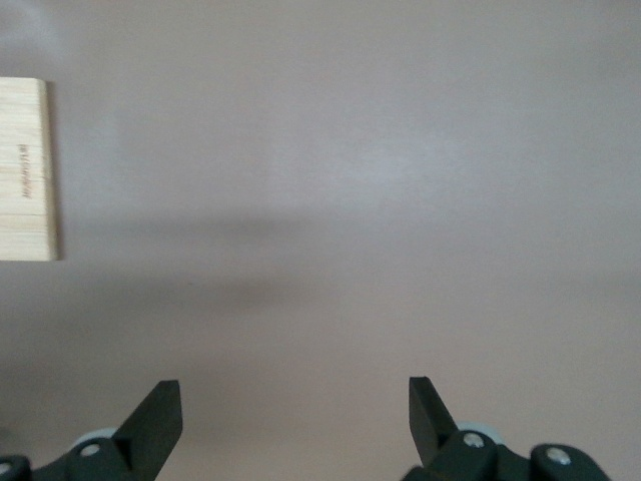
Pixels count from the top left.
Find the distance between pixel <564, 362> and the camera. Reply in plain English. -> Measured from the camera, pixel <564, 362> is 55.7 centimetres away.
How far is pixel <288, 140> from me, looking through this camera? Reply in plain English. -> The camera sees pixel <288, 140> at a depth of 51.7 centimetres.
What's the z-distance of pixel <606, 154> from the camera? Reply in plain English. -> The distance between the lens and pixel <606, 154> is 51.9 centimetres.
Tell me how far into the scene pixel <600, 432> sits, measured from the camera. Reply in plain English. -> In this image, the depth of pixel <600, 432> is roughly 57.0 centimetres.
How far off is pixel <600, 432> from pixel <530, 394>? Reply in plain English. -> Measured in 3D, the distance from pixel <530, 394> to pixel <600, 432> is 12.4 centimetres.
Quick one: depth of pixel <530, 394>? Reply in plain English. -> Pixel <530, 394> lies at roughly 56.3 centimetres from the camera.
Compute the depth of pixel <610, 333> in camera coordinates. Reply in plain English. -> Along the camera's viewing axis, pixel <610, 333> is 55.1 centimetres out.
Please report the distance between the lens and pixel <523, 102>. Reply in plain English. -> The range from the camera to pixel <523, 102> is 51.0 centimetres.
